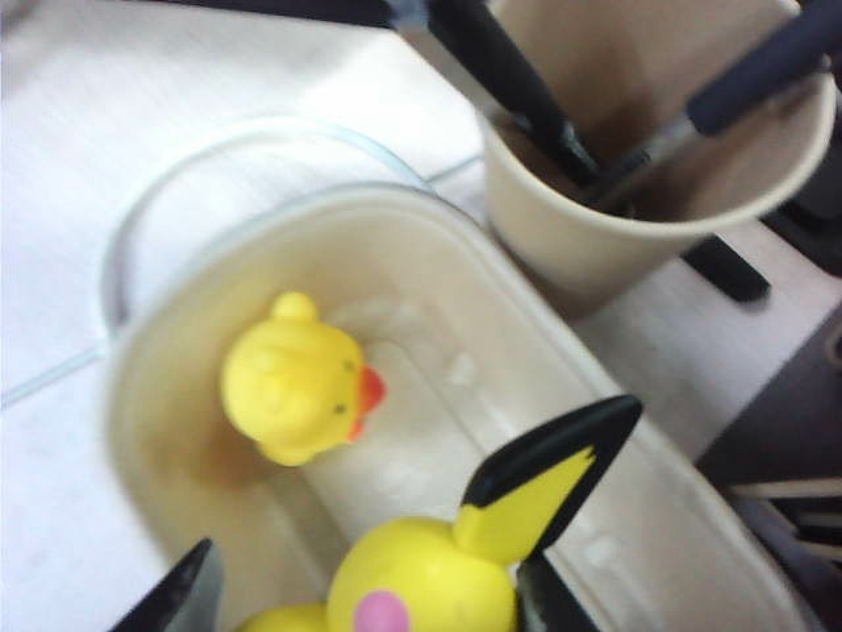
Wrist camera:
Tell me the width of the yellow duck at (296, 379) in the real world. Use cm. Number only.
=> 4.2
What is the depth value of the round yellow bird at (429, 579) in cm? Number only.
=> 7.8
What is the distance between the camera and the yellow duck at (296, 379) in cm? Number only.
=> 14.5
